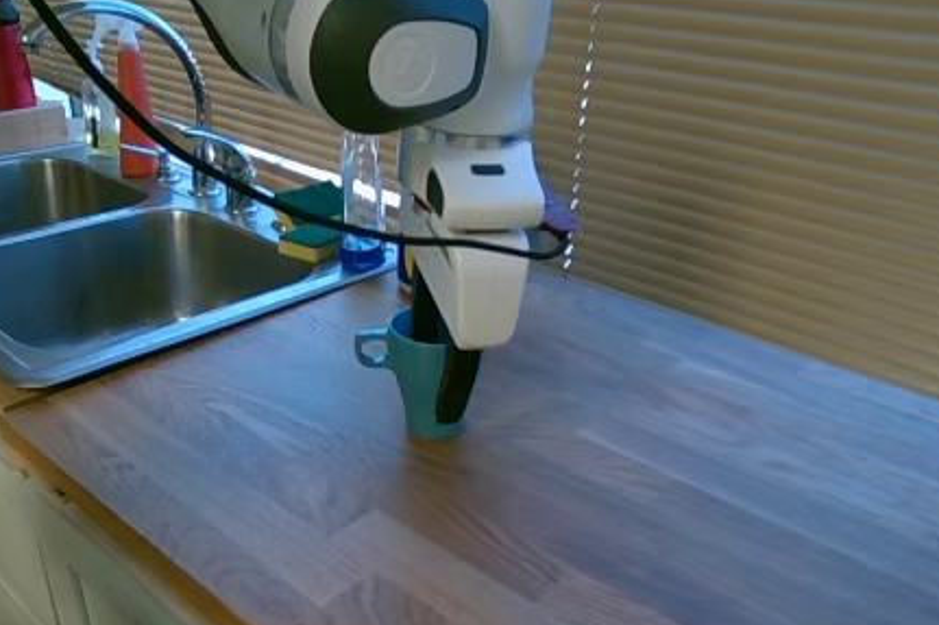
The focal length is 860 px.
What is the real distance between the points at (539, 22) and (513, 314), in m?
0.171
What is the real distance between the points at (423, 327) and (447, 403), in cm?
9.1
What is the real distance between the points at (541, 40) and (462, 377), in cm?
22.7
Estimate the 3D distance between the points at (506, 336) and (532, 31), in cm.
18.0
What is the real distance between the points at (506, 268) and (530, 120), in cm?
9.9
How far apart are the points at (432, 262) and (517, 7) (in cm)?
17.6
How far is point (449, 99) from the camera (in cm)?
47.9
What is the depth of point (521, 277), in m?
0.530
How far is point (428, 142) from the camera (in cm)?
53.7
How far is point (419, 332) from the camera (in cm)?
70.3
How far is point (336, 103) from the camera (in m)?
0.460
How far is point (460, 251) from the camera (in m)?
0.519
